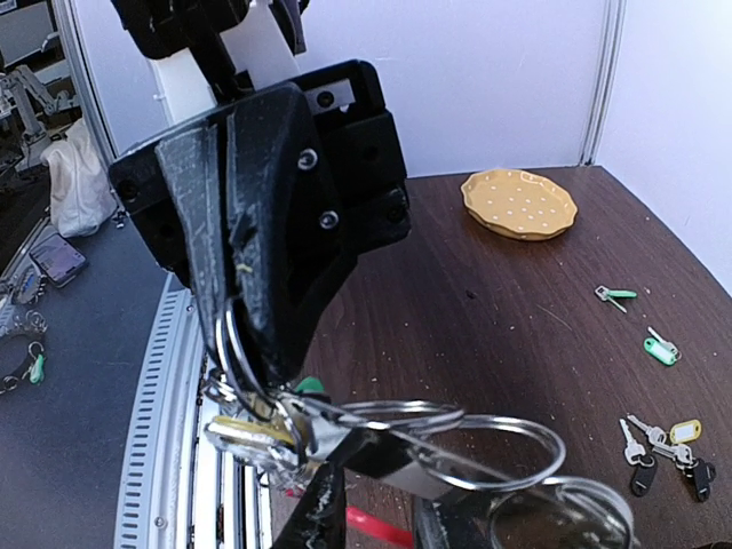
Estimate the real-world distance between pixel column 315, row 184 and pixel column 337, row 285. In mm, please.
31 mm
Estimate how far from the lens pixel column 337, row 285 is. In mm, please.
120 mm
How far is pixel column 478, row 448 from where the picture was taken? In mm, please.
331 mm
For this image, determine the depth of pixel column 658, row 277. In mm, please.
480 mm
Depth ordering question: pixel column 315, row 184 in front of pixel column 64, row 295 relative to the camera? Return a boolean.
true
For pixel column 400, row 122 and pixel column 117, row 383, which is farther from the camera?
pixel column 400, row 122
